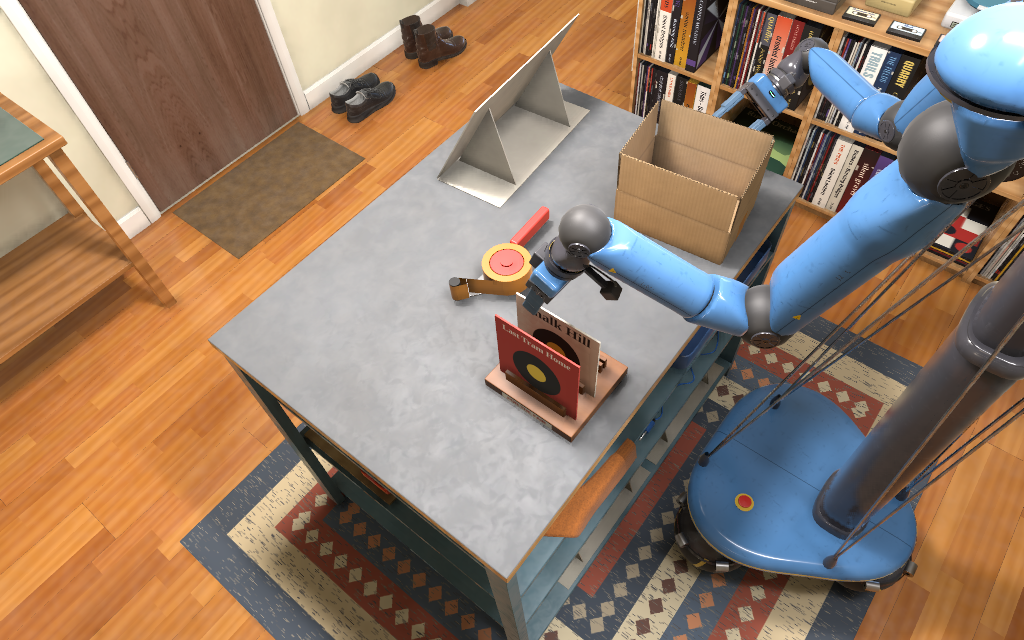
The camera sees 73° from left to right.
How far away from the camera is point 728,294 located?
3.352ft

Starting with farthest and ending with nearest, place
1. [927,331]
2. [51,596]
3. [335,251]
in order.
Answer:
[927,331] > [51,596] > [335,251]

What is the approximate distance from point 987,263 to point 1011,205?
0.676 feet

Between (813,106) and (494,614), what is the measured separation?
196.4 centimetres

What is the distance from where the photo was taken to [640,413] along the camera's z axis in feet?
5.096

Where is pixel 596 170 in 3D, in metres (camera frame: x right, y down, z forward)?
(0.209, -0.370, 1.702)

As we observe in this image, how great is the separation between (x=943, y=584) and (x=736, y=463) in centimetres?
68.4

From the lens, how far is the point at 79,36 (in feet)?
7.727

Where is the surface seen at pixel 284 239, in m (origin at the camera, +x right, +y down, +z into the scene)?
(-0.929, -0.329, 2.811)

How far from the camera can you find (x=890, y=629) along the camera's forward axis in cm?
184.7

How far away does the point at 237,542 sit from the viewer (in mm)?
2085

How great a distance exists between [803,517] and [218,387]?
1912 mm

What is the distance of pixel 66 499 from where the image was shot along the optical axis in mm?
2203

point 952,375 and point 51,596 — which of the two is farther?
point 51,596

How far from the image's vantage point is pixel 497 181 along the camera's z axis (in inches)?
66.76

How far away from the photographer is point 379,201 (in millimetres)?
1684

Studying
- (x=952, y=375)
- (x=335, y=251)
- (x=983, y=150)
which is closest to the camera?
(x=983, y=150)

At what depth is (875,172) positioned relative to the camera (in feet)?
7.970

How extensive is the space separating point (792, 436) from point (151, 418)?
2.060 m

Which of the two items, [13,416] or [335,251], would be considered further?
[13,416]

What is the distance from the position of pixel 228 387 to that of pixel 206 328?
11.68 inches

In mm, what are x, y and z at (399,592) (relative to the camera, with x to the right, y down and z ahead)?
(-322, 781, 1972)

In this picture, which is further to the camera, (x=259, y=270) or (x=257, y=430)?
(x=259, y=270)
